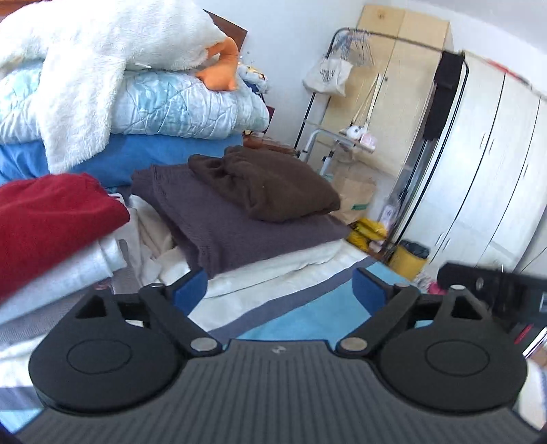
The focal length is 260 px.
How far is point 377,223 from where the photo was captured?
1731 millimetres

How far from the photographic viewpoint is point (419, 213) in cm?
157.2

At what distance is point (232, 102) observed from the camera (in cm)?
52.1

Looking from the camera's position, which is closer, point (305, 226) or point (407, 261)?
point (305, 226)

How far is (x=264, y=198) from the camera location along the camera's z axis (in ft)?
1.013

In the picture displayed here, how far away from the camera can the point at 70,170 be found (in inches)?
13.46

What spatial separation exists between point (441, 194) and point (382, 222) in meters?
0.485

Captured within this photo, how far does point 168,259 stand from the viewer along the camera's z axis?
29.0 centimetres

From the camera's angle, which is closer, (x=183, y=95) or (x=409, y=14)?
(x=183, y=95)

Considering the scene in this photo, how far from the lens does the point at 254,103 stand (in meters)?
0.606

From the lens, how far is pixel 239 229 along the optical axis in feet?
0.973

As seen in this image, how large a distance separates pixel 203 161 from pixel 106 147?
216mm

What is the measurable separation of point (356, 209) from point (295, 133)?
0.733 meters

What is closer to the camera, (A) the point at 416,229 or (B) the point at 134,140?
(B) the point at 134,140

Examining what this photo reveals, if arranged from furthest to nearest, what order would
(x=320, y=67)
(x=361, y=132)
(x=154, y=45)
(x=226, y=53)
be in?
(x=320, y=67) > (x=361, y=132) > (x=226, y=53) > (x=154, y=45)

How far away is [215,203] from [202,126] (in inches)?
9.88

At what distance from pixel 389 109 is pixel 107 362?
2.006 meters

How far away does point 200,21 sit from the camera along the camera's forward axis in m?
0.400

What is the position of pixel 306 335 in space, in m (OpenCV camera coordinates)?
(0.038, 0.166, 0.320)

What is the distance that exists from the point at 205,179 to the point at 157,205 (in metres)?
0.080

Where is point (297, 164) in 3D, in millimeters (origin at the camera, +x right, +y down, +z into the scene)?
(31, -82, 413)

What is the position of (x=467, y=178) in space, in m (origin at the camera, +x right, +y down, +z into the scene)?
(1.261, -0.239, 1.354)

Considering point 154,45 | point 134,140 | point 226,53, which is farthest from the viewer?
point 226,53
